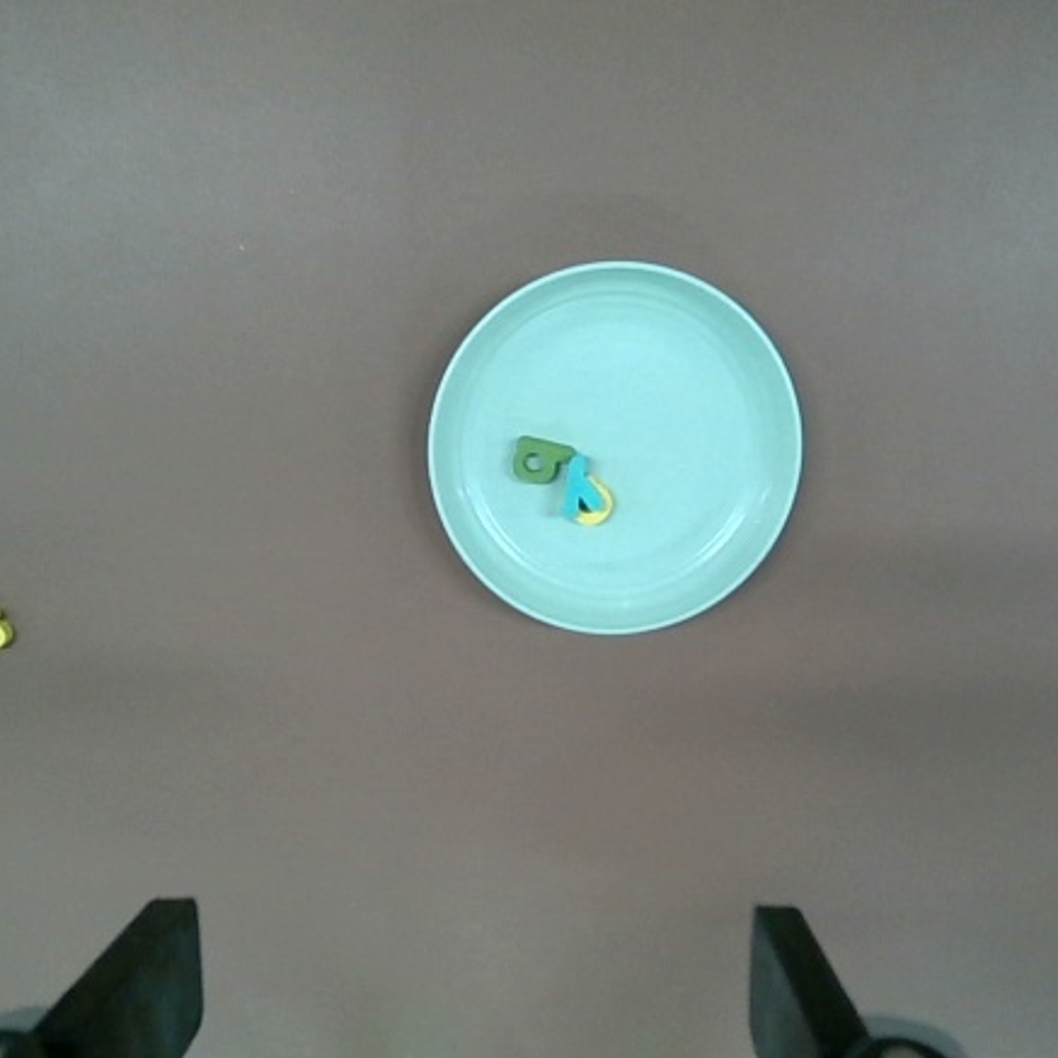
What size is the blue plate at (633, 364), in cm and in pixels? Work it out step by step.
Real size ~ 19.9 cm
Edge pixels: (614, 262), (614, 633)
Size in the image = 633 - 262 = 371 px
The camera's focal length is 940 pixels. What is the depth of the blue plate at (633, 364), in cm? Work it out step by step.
Depth = focal length * real size / size in the image = 940 * 19.9 / 371 = 50.4 cm
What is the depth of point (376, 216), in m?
0.491
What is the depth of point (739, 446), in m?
0.515
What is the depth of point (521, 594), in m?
0.529
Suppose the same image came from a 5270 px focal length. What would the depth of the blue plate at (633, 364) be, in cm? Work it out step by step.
Depth = focal length * real size / size in the image = 5270 * 19.9 / 371 = 282.7 cm
